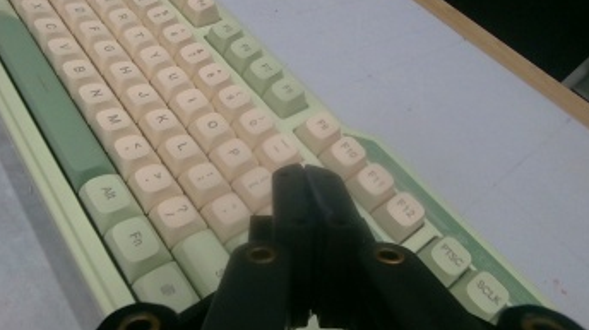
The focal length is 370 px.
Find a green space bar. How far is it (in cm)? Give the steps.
Location: (83, 161)
Opposite edges: (27, 108), (64, 87)
Span in the image = √((64 - 27)² + (108 - 87)²) = 43 px
Real span ≈ 1.9 cm
Depth = focal length · real span / span in the image = 370 · 1.9 / 43 = 16.3 cm
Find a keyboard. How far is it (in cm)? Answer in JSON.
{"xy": [160, 113], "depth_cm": 17.5}
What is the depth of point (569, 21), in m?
1.30
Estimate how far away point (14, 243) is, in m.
0.15
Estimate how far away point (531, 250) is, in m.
0.22
